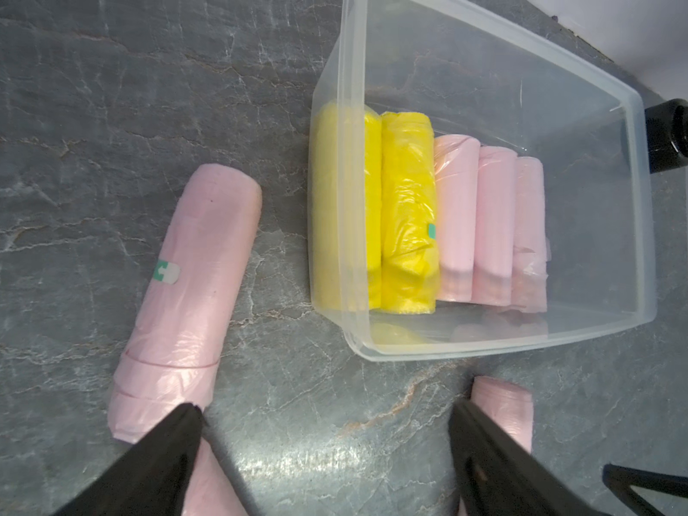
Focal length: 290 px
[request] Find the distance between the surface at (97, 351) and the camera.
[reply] ~163 millimeters
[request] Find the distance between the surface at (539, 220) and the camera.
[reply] ~286 millimeters
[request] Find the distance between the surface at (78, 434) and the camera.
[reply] ~158 millimeters
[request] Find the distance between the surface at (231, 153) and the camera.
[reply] ~205 millimeters
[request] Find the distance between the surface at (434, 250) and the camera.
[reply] ~217 millimeters
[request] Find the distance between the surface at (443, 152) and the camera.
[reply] ~238 millimeters
